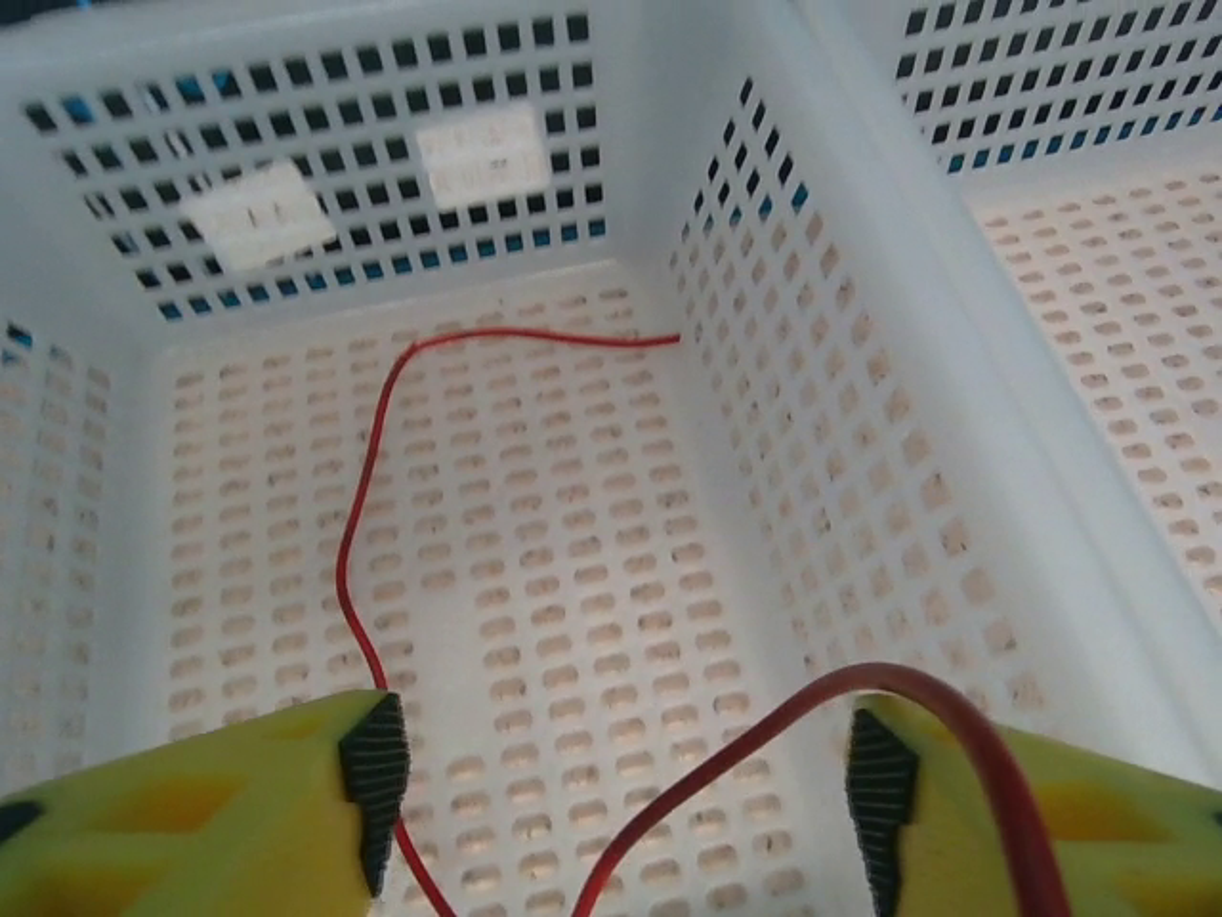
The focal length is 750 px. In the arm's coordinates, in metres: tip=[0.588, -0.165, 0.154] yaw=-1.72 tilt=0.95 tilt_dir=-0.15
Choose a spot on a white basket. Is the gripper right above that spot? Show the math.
White basket: pixel (621, 549)
Spot straight below the gripper: (616, 790)
Error right in the picture ≈ 0.000 m
Error up in the picture ≈ 0.071 m
Picture right, in the arm's axes = (cos(yaw), sin(yaw)) = (cos(-1.72), sin(-1.72)) = (-0.149, -0.989)
Picture up, in the arm's axes = (-sin(yaw), cos(yaw)) = (0.989, -0.149)
Move = error right * picture right + error up * picture up = 0.000 * (-0.149, -0.989) + 0.071 * (0.989, -0.149) = (0.070, -0.011) m
Goal = tip + move = (0.588, -0.165) + (0.070, -0.011) = (0.658, -0.176) m
Length of the move = sqrt(0.070^2 + (-0.011)^2) = 0.071 m
Lined up (within 0.02 m)? 0.071 >= 0.02, so no
